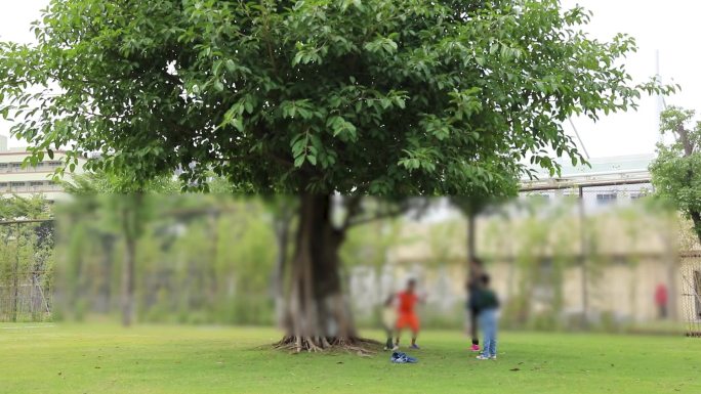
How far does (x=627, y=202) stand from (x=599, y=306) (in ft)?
1.30

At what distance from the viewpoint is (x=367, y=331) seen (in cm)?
306

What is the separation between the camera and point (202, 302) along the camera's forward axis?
108 inches

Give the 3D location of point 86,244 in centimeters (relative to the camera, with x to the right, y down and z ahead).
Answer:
(-90, 16, 262)

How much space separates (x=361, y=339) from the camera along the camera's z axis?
3.69 metres

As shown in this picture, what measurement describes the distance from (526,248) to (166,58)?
38.3 ft

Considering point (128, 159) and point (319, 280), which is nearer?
point (319, 280)

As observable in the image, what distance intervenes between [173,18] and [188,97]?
4.70 feet

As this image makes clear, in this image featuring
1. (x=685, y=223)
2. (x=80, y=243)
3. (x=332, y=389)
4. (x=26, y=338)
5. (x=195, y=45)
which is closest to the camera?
(x=80, y=243)

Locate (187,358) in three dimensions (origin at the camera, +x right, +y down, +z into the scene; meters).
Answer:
(-2.59, 2.56, 12.14)

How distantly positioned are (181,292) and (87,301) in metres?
0.32

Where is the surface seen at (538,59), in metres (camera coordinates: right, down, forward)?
(3.52, -2.57, 14.34)

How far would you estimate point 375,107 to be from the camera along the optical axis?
11375mm

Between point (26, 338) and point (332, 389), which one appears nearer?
point (332, 389)

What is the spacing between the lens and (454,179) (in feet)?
39.9

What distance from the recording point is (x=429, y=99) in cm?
1254

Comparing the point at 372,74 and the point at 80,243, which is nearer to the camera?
the point at 80,243

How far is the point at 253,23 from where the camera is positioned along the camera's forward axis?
11.5 m

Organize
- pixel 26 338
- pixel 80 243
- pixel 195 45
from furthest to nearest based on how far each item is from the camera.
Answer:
pixel 26 338, pixel 195 45, pixel 80 243

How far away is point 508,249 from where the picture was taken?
9.00 ft

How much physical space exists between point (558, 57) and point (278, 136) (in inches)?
223

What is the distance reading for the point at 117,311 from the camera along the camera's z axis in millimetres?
2713

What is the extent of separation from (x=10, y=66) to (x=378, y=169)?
675cm
